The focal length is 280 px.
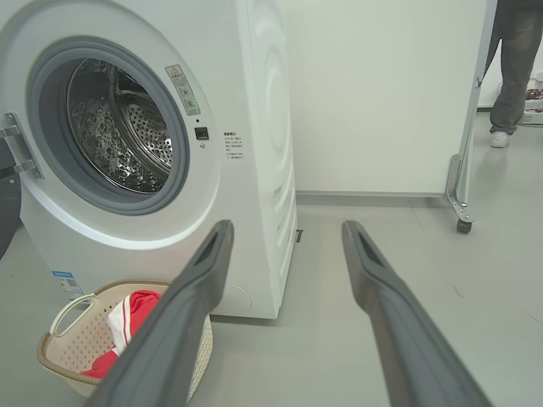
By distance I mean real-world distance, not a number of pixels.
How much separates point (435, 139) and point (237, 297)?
82.5 cm

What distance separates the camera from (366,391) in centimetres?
47.2

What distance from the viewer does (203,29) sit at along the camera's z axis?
0.402 m

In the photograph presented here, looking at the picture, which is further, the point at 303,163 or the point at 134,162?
the point at 303,163

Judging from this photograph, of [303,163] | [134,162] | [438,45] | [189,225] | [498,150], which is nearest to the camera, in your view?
[189,225]

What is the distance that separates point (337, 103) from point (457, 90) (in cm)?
36.5

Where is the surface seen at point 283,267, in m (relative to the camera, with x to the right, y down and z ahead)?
(0.027, 0.159, 0.690)

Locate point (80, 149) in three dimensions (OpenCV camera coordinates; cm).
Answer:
(-40.0, -11.2, 58.6)

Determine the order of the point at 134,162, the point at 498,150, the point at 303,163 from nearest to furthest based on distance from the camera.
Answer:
the point at 134,162 → the point at 303,163 → the point at 498,150

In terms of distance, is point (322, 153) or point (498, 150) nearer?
point (322, 153)

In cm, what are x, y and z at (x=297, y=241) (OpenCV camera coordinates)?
(8.5, 12.7, 94.0)

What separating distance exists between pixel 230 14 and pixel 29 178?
0.515 meters

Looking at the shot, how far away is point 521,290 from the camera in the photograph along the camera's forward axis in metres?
0.647

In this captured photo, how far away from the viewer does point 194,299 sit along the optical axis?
77mm

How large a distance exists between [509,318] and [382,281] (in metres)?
0.738

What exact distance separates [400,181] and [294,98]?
18.91 inches

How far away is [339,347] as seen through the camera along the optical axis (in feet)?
1.844

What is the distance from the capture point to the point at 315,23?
2.884ft

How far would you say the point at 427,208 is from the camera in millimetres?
1058

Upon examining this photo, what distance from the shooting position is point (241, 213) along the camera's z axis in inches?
19.65

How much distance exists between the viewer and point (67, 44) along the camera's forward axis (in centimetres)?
44.1

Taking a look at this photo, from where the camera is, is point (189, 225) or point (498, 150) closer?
point (189, 225)

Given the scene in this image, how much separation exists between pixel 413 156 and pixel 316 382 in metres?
0.804
